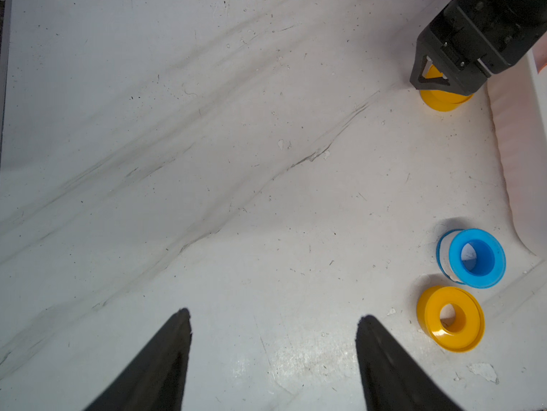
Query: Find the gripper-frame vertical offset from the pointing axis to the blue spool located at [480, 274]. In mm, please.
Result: down 89 mm
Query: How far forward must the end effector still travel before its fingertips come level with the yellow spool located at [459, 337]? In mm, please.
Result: 85 mm
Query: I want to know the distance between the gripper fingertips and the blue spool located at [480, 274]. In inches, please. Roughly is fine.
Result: 10 in
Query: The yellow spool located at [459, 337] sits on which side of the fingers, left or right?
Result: right
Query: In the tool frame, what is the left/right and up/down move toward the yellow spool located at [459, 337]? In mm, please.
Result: right 170 mm; down 134 mm
